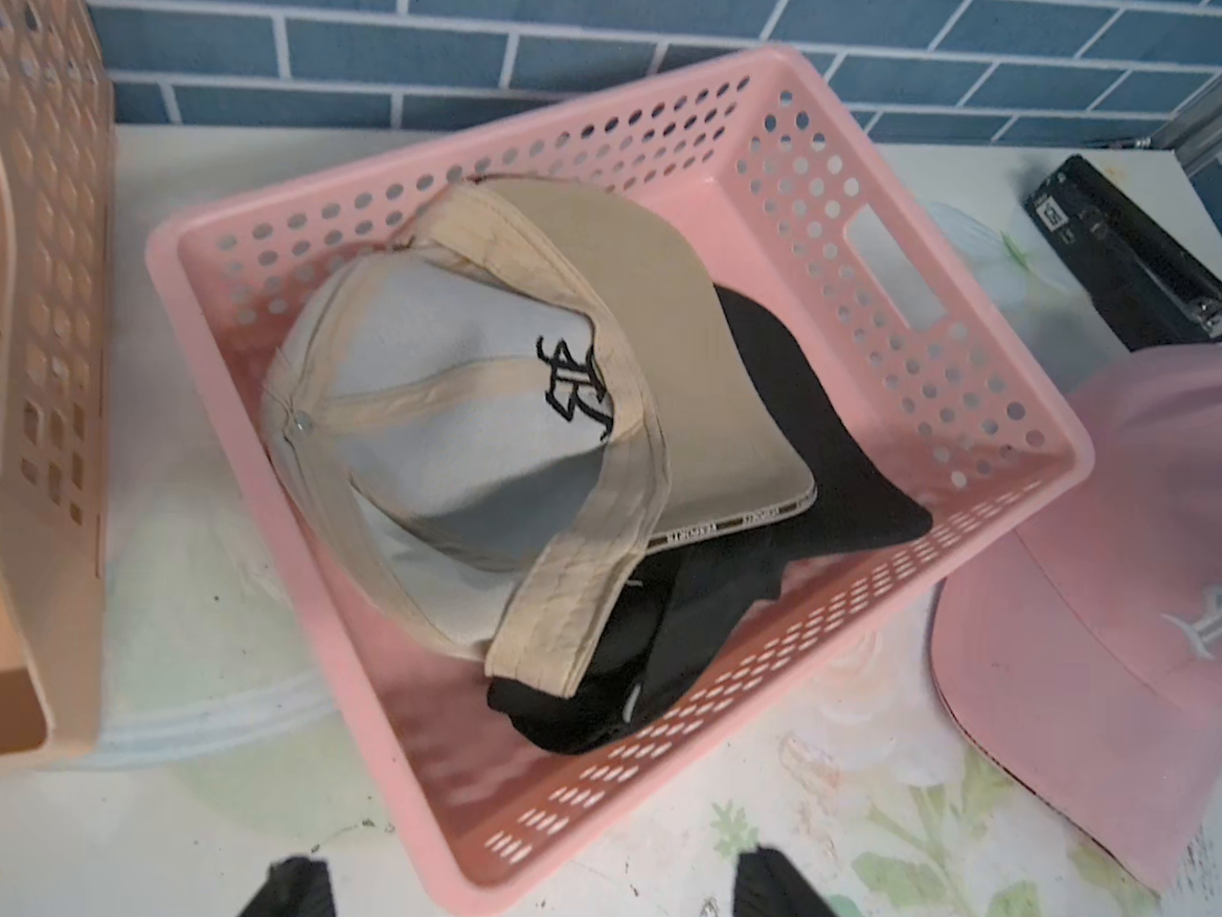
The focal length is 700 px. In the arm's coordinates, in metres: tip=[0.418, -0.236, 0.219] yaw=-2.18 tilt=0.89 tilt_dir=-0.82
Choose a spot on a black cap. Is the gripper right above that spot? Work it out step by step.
Black cap: pixel (801, 446)
Going straight down, the gripper lands at: (425, 818)
Gap right in the picture ≈ 0.180 m
Gap up in the picture ≈ 0.150 m
Picture right, in the arm's axes = (cos(yaw), sin(yaw)) = (cos(-2.18), sin(-2.18)) = (-0.572, -0.820)
Picture up, in the arm's axes = (-sin(yaw), cos(yaw)) = (0.820, -0.572)
Move = gap right × picture right + gap up × picture up = 0.180 × (-0.572, -0.820) + 0.150 × (0.820, -0.572) = (0.020, -0.233) m
Goal = tip + move = (0.418, -0.236) + (0.020, -0.233) = (0.438, -0.469) m
Length of the move = √(0.020² + (-0.233)²) = 0.234 m
Lined up (within 0.02 m)? 0.234 ≥ 0.02, so no
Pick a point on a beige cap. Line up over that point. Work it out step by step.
Beige cap: pixel (475, 423)
Going straight down, the gripper lands at: (425, 818)
Gap right in the picture ≈ 0.013 m
Gap up in the picture ≈ 0.128 m
Picture right, in the arm's axes = (cos(yaw), sin(yaw)) = (cos(-2.18), sin(-2.18)) = (-0.572, -0.820)
Picture up, in the arm's axes = (-sin(yaw), cos(yaw)) = (0.820, -0.572)
Move = gap right × picture right + gap up × picture up = 0.013 × (-0.572, -0.820) + 0.128 × (0.820, -0.572) = (0.098, -0.084) m
Goal = tip + move = (0.418, -0.236) + (0.098, -0.084) = (0.516, -0.320) m
Length of the move = √(0.098² + (-0.084)²) = 0.129 m
Lined up before the move (within 0.02 m)? 0.129 ≥ 0.02, so no
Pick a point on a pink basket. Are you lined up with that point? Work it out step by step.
Pink basket: pixel (964, 334)
Going straight down, the gripper lands at: (425, 818)
Gap right in the picture ≈ 0.257 m
Gap up in the picture ≈ 0.200 m
Picture right, in the arm's axes = (cos(yaw), sin(yaw)) = (cos(-2.18), sin(-2.18)) = (-0.572, -0.820)
Picture up, in the arm's axes = (-sin(yaw), cos(yaw)) = (0.820, -0.572)
Move = gap right × picture right + gap up × picture up = 0.257 × (-0.572, -0.820) + 0.200 × (0.820, -0.572) = (0.017, -0.325) m
Goal = tip + move = (0.418, -0.236) + (0.017, -0.325) = (0.435, -0.561) m
Length of the move = √(0.017² + (-0.325)²) = 0.325 m
Lined up (within 0.02 m)? 0.325 ≥ 0.02, so no
